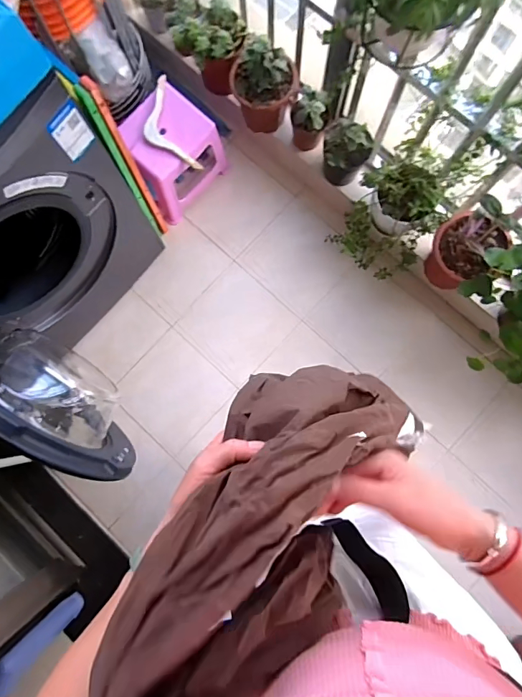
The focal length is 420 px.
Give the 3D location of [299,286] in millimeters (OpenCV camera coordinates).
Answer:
(125, -204, 1401)

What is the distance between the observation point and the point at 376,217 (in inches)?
46.99

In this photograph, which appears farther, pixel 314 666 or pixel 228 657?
pixel 314 666

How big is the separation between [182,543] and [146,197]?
1.050 m

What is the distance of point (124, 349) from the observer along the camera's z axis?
55.53 inches

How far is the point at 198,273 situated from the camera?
4.633ft

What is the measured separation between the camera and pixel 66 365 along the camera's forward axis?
41.16 inches

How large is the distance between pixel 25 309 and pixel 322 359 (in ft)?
2.808

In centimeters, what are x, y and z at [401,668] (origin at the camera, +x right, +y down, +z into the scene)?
(9.9, 22.5, 29.7)

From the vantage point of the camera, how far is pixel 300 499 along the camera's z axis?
1.031 ft

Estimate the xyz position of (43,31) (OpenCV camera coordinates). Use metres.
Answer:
(-0.523, -0.758, 1.009)

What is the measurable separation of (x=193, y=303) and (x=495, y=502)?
108.8 cm

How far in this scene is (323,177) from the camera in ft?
4.318

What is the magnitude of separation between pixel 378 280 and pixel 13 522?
1314 mm

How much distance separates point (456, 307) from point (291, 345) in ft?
1.646

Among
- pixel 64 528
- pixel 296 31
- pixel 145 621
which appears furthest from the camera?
pixel 64 528

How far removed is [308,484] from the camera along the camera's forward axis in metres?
0.319

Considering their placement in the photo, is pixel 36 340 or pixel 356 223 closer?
pixel 36 340

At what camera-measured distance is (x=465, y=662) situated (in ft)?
1.085

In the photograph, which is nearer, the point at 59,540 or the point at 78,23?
the point at 78,23

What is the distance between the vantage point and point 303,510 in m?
0.311

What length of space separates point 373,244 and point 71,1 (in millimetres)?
975

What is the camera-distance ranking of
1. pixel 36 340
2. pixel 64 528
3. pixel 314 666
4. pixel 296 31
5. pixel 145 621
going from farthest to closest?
1. pixel 64 528
2. pixel 296 31
3. pixel 36 340
4. pixel 314 666
5. pixel 145 621
